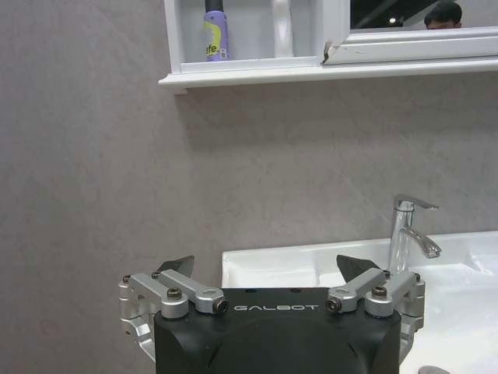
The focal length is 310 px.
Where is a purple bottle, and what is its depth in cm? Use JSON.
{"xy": [215, 19], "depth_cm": 56.4}
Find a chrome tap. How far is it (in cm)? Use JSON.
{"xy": [405, 204], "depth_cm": 63.2}
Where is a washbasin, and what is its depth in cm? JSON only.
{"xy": [457, 340], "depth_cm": 62.1}
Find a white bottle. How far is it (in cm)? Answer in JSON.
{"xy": [282, 21], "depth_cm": 57.4}
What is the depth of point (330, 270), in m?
0.720
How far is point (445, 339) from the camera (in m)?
0.626
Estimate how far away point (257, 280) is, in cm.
68.1
